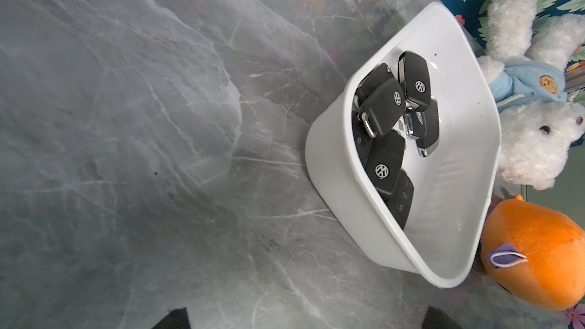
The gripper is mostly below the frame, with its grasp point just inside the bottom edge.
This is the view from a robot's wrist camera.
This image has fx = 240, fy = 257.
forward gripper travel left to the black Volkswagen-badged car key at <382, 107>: 15 centimetres
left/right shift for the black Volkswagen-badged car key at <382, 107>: right by 6 centimetres
